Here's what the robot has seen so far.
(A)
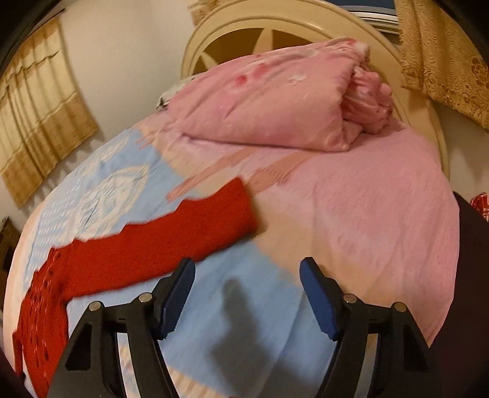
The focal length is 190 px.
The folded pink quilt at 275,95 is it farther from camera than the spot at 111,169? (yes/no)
no
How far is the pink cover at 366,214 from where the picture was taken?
15.2 centimetres
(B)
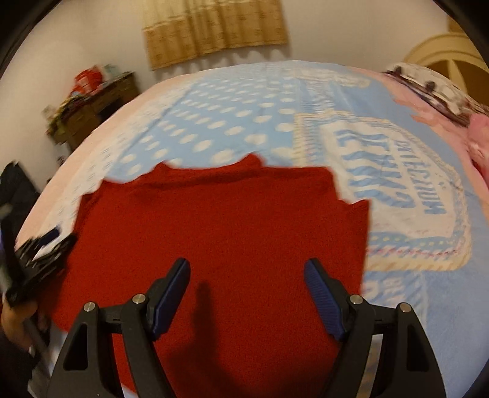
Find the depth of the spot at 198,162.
26.7 centimetres
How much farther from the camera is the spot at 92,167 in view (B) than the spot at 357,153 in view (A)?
12.6 centimetres
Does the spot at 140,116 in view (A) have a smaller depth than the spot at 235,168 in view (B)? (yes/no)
no
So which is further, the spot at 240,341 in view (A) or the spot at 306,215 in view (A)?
the spot at 306,215 in view (A)
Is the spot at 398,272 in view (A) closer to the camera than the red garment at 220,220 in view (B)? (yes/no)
yes
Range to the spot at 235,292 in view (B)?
14.0 centimetres
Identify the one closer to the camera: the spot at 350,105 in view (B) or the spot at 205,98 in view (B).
the spot at 350,105 in view (B)
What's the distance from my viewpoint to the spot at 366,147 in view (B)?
23.6 centimetres
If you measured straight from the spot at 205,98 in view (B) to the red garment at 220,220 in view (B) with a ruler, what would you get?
46.8 centimetres
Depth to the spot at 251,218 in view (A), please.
17.3 centimetres
